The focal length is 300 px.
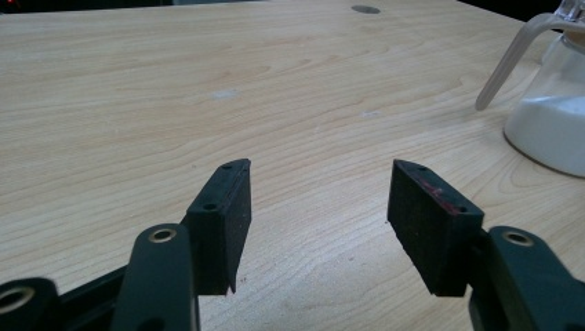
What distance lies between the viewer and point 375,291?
139mm

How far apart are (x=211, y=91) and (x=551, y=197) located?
0.868 feet

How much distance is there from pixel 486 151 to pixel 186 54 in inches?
11.62

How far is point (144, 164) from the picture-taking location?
19.0 cm

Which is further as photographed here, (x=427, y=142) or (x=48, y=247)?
(x=427, y=142)

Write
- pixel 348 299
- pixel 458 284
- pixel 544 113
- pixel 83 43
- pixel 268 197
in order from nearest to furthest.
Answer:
pixel 458 284
pixel 348 299
pixel 268 197
pixel 544 113
pixel 83 43

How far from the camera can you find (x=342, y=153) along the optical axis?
21.3 centimetres

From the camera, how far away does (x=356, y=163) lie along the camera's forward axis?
8.13 inches

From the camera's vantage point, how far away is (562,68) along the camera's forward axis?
0.196 m

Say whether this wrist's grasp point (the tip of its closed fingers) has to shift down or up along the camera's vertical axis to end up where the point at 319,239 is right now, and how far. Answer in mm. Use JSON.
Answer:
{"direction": "down", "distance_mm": 31}

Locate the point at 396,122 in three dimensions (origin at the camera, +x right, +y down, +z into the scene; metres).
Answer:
(0.086, -0.037, 0.249)

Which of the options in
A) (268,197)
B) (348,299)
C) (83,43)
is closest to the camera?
(348,299)

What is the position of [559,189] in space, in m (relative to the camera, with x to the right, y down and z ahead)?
(0.181, 0.016, 0.202)

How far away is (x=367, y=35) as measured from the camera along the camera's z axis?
1.339 feet

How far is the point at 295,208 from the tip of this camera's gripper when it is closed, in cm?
6.2

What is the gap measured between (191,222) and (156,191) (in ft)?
0.386

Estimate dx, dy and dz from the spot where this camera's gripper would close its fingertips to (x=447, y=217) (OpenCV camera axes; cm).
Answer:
(2.7, 0.5, -4.3)

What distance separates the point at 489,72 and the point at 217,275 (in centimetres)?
38.8

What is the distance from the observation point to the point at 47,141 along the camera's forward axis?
0.199 meters

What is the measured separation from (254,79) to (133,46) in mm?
149

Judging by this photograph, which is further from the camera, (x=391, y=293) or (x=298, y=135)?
(x=298, y=135)

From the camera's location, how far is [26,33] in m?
0.322

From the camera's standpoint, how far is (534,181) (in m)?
0.207

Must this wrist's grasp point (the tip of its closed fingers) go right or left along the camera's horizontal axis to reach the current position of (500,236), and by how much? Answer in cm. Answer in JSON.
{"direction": "right", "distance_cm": 3.6}

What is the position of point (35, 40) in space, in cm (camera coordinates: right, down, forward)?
(-27.0, -13.2, 31.2)

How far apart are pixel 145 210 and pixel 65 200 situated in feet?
0.148

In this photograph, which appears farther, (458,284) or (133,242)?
(133,242)
